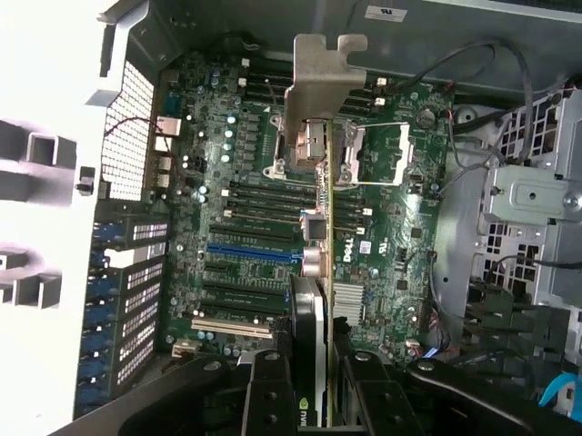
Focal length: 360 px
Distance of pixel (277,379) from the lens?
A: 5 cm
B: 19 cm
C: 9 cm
C: 9 cm
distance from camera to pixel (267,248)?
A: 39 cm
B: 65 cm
A: 39 cm
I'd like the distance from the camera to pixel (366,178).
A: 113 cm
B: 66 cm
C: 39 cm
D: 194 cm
C: 39 cm
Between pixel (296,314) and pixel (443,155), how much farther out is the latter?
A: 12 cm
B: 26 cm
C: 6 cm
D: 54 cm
B: 26 cm
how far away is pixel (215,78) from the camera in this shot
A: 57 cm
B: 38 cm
B: 38 cm
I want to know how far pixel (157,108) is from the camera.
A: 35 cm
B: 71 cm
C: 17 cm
A: 35 cm
